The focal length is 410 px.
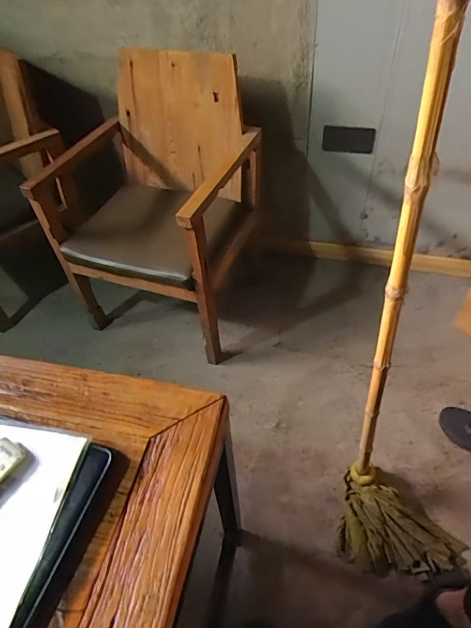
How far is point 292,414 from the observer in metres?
1.38

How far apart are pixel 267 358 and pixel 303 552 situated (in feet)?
2.17

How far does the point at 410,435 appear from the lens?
4.245 ft

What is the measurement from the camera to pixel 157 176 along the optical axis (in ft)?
5.26

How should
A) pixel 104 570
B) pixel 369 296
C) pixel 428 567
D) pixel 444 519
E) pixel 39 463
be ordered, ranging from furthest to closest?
pixel 369 296 → pixel 444 519 → pixel 428 567 → pixel 39 463 → pixel 104 570

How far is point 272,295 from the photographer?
6.817 feet

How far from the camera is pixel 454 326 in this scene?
5.072 ft

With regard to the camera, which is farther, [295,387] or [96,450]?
[295,387]

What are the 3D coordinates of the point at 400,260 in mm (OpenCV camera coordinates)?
(217, -70, 543)

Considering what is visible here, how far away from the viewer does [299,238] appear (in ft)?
6.45

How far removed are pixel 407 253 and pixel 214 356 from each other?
3.584 ft

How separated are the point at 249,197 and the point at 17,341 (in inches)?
45.58

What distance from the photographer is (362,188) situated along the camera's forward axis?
1650mm

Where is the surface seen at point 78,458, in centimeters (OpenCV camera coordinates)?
(-19.9, 18.3, 52.4)

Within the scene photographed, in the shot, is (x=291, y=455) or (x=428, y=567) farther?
(x=291, y=455)

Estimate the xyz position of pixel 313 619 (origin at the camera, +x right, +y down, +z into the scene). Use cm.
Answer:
(18.9, 74.3, 100.5)

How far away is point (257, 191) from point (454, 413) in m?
1.04

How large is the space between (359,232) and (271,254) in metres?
0.40

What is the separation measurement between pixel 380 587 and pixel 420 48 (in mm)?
1528

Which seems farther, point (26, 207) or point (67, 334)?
point (67, 334)

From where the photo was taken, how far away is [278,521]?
3.804 ft

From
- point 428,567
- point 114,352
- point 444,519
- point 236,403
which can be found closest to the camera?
point 428,567

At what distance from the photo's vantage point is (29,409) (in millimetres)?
609
